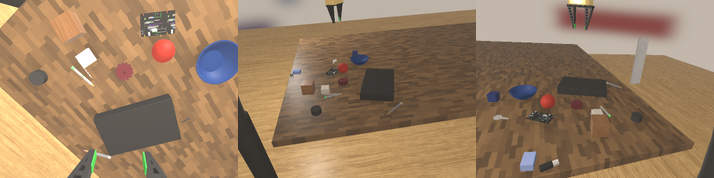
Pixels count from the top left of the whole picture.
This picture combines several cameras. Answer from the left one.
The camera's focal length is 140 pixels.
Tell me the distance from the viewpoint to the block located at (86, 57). 361 millimetres
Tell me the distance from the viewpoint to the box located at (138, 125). 415 millimetres
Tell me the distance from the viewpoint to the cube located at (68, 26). 315 millimetres
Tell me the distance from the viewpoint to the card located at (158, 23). 349 millimetres
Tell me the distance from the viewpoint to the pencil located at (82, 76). 399 millimetres
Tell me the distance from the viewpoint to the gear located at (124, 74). 378 millimetres
